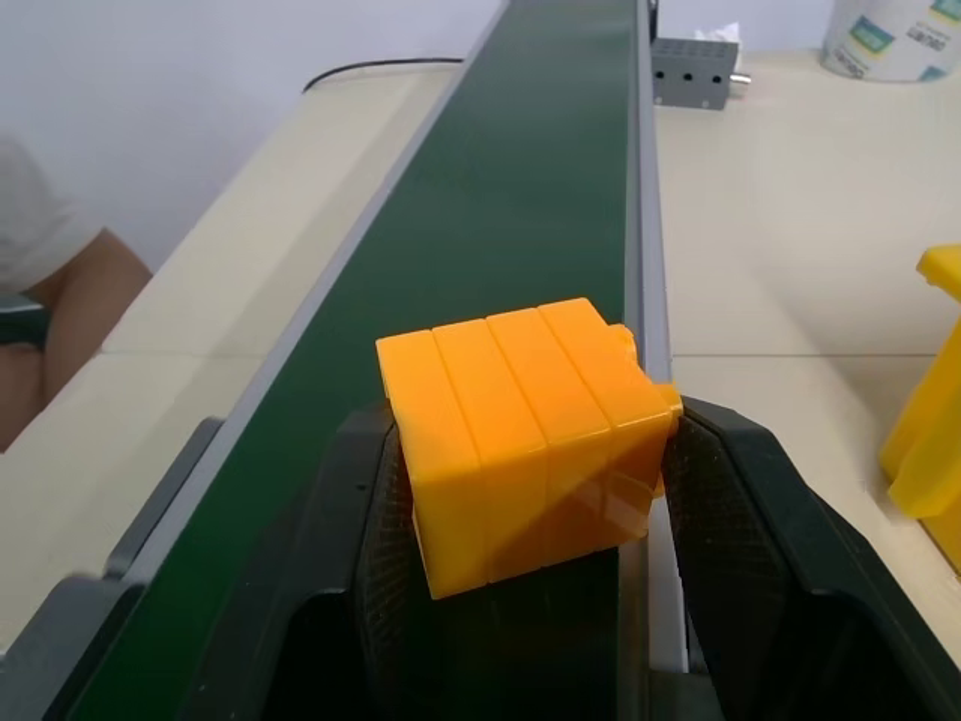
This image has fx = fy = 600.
Question: From the camera, how far is the block? Answer in inches.
Answer: 3.4 inches

Question: From the camera, how far is the small grey motor? Answer in inches.
Answer: 16.0 inches

Question: Does the block fit in 3 inches of space side to side? Yes or no?
Answer: Yes

